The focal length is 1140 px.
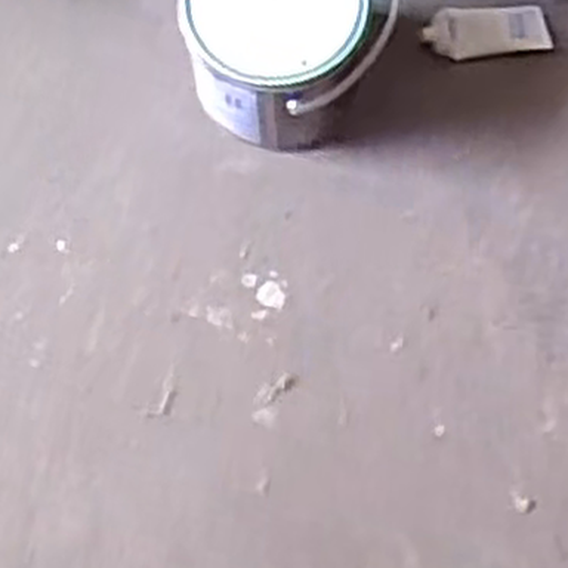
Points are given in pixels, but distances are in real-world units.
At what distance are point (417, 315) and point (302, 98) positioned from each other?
236 millimetres

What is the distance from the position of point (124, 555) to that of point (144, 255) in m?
0.26

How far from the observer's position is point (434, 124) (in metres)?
1.10

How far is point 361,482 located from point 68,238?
34.5cm

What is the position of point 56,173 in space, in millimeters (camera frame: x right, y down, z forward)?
(-215, -104, 1083)

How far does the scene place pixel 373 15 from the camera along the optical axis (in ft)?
3.16

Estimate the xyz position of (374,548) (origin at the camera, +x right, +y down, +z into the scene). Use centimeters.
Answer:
(7.7, 22.3, 99.3)

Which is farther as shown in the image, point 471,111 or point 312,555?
point 471,111

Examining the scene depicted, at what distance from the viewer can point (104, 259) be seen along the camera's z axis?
41.45 inches

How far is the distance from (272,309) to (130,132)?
0.738ft

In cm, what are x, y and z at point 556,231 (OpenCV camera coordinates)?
(25.2, -4.8, 104.9)

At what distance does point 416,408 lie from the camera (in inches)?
39.79

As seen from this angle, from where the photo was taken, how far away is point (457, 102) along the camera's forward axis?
1088mm

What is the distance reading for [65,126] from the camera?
1089 mm

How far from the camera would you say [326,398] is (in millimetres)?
1008

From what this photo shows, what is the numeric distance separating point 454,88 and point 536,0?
0.11m

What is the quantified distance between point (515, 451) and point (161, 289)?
34.2 cm

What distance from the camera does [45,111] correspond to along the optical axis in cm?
109.0

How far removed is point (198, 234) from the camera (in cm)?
104.4
